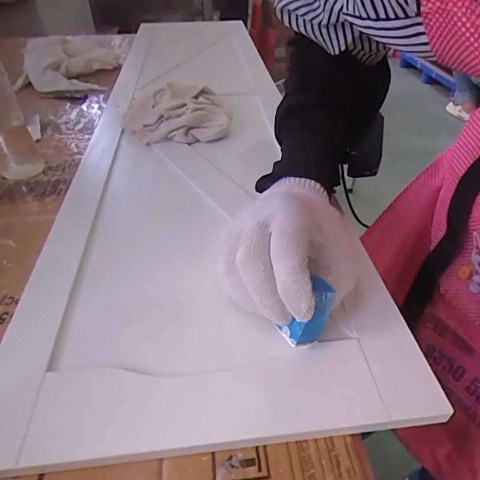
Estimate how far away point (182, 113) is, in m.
0.53
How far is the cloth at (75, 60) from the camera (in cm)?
78.1
